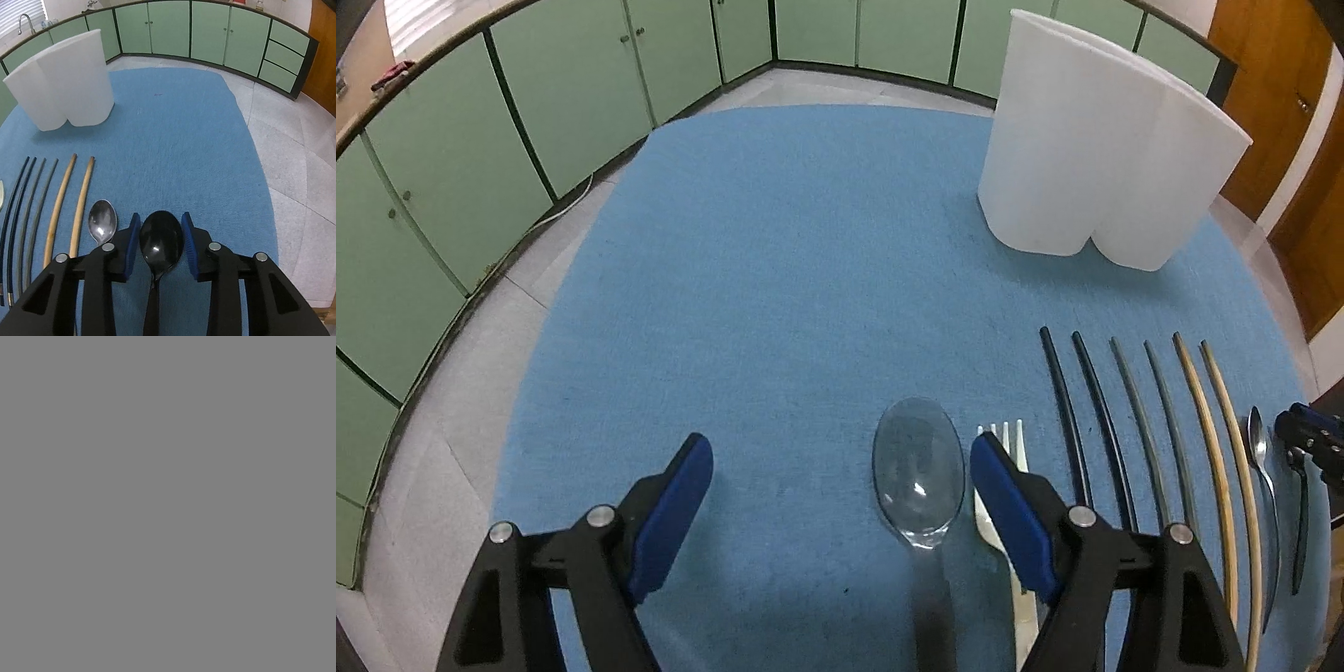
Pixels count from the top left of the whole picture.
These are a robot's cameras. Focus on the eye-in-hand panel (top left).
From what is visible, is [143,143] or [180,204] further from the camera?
[143,143]

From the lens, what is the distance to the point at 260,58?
3.415ft

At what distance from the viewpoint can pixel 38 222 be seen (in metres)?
0.126

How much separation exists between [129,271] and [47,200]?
143mm

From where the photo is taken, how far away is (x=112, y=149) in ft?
0.572

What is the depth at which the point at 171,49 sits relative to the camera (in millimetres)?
1410

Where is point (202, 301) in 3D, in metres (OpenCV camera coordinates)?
(0.030, 0.108, 0.093)

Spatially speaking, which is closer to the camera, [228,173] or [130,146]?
[228,173]

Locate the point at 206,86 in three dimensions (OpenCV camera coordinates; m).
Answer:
(0.068, -0.142, 0.247)

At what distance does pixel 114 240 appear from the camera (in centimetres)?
7.9

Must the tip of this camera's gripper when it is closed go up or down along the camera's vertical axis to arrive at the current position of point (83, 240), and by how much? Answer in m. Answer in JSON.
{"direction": "down", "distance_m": 0.023}

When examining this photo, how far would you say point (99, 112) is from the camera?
0.186m

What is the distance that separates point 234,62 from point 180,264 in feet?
5.657

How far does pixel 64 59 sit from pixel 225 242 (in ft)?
0.764

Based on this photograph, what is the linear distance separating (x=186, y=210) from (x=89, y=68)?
0.176 m

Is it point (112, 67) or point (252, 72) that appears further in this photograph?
point (112, 67)

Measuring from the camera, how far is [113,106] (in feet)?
0.718

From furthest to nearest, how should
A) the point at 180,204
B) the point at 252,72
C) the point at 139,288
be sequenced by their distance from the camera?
1. the point at 252,72
2. the point at 180,204
3. the point at 139,288

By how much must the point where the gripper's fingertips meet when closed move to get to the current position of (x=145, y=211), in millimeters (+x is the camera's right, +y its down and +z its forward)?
(-16, -4, 9)

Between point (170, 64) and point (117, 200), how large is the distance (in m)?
1.714

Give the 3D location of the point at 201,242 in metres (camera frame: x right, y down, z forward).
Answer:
(0.019, 0.041, 0.080)

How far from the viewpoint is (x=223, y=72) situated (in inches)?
52.37

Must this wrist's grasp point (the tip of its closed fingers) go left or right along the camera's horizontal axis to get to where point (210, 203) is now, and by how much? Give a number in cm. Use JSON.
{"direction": "right", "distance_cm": 4.3}

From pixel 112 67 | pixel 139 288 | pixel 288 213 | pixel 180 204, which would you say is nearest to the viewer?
pixel 139 288

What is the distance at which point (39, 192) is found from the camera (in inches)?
5.75

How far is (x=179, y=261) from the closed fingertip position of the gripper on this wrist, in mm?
38

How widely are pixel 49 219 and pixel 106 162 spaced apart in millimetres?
93
